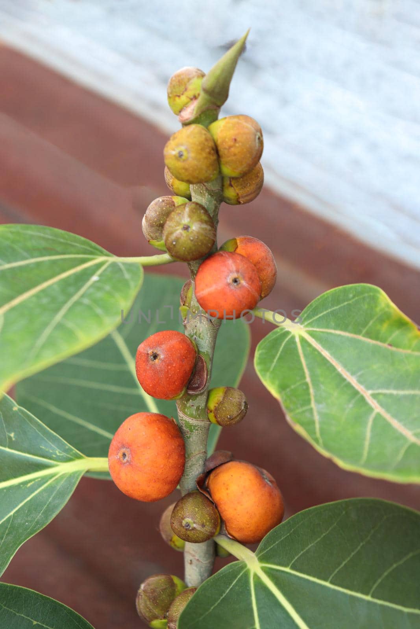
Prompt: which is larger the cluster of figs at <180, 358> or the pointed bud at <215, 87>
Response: The cluster of figs.

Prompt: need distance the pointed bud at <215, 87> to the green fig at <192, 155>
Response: About 14 mm.

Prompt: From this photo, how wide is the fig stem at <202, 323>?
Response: About 8 mm.

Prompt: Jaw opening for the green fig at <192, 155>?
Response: About 12 mm.

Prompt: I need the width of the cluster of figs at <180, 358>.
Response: About 32 mm.

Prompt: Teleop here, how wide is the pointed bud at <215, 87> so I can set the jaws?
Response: About 6 mm.

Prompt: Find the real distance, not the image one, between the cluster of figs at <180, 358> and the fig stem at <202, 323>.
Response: About 13 mm.

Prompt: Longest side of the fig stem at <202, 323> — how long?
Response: About 132 mm.

